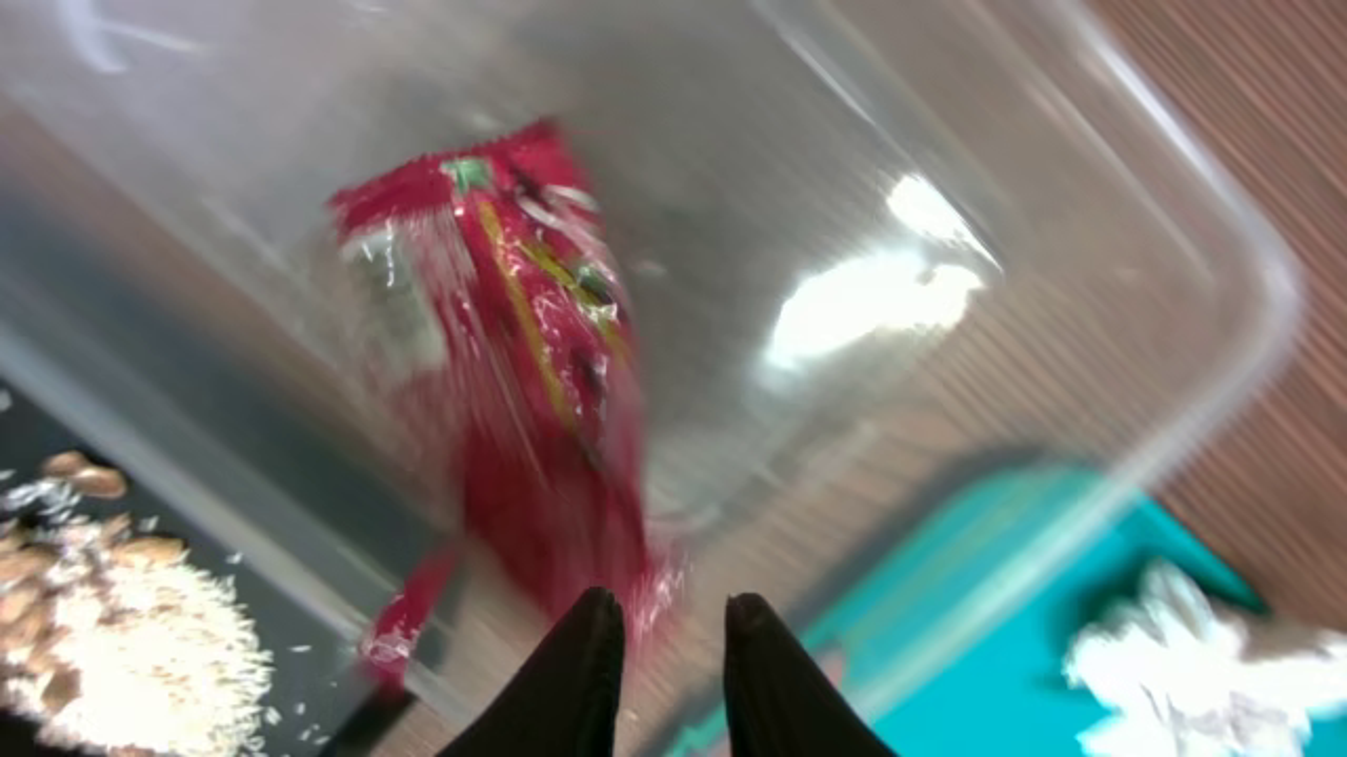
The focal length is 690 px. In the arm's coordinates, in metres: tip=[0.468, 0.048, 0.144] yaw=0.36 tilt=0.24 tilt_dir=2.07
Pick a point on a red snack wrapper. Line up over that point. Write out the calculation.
Red snack wrapper: at (493, 318)
Going straight down, the gripper lands at: (688, 385)
Error right in the image ≈ -0.059 m
Error up in the image ≈ 0.025 m
Image right, in the arm's axes = (cos(yaw), sin(yaw)) = (cos(0.36), sin(0.36)) = (0.936, 0.352)
Image up, in the arm's axes = (-sin(yaw), cos(yaw)) = (-0.352, 0.936)
Move = error right * image right + error up * image up = -0.059 * (0.936, 0.352) + 0.025 * (-0.352, 0.936) = (-0.064, 0.003) m
Target = tip + move = (0.468, 0.048) + (-0.064, 0.003) = (0.404, 0.051) m
Length of the move = sqrt((-0.064)^2 + 0.003^2) = 0.064 m
Lined up before moving (within 0.02 m)? 0.064 >= 0.02, so no
